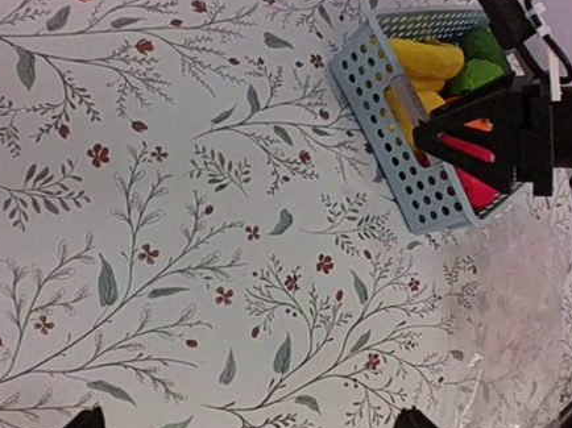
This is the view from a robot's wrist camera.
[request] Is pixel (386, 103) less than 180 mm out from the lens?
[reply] No.
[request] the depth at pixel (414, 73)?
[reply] 409 mm.
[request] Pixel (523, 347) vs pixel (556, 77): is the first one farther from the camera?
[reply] Yes.
